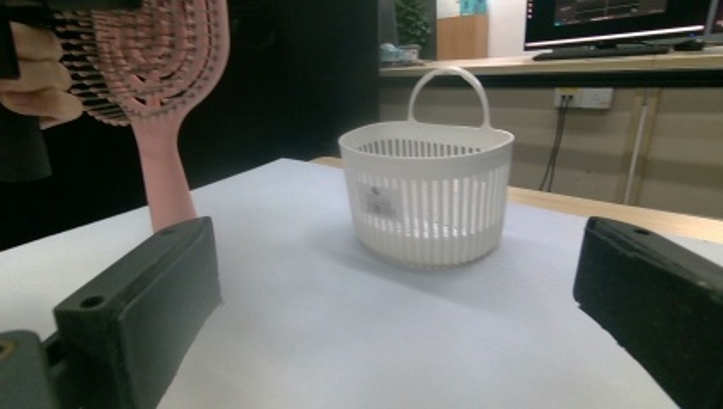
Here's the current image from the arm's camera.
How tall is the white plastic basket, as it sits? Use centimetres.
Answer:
approx. 9.9 cm
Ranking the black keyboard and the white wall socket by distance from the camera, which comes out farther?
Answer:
the black keyboard
